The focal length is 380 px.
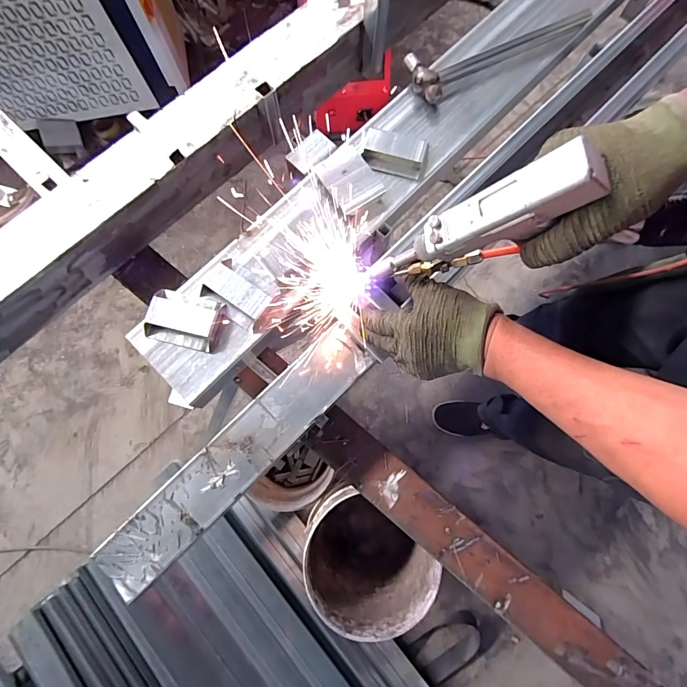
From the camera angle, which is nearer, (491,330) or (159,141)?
(491,330)

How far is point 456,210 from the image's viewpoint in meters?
0.322

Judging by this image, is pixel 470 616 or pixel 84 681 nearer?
pixel 84 681

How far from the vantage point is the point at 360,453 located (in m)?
0.598

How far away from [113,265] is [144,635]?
38.22 inches

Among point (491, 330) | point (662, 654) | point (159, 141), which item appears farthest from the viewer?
point (662, 654)

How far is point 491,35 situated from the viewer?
68.0cm

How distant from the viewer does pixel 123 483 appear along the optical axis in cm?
117.5

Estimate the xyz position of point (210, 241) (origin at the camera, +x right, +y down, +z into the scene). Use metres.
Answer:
(-0.469, -0.359, 1.349)

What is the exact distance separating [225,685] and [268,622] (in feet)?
0.560

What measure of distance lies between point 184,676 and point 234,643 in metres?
0.133

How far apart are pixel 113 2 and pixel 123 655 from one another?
5.649 feet

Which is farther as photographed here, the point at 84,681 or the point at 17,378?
the point at 17,378

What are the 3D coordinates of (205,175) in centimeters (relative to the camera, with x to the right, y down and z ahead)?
(-22.9, -27.9, 63.3)

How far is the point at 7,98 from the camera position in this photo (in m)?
1.186

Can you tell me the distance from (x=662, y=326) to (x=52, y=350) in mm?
1583

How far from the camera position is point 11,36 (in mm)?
1042

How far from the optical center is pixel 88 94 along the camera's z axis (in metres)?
1.246

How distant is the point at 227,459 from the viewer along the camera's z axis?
0.500 m

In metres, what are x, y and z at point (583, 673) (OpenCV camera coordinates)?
(0.339, 0.467, 0.540)

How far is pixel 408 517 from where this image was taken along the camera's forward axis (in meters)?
0.580

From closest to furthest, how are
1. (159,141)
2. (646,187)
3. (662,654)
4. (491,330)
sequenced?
1. (646,187)
2. (491,330)
3. (159,141)
4. (662,654)

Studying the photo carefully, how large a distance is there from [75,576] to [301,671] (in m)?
0.666
